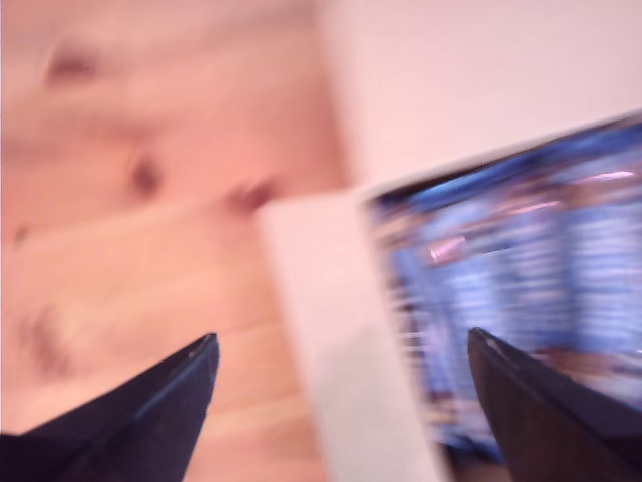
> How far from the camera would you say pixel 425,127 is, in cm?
22.4
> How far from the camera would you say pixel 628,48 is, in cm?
22.6
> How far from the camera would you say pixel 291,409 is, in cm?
29.4
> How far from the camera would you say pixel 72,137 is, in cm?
32.8
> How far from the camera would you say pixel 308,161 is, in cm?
31.9
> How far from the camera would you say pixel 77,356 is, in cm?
30.1
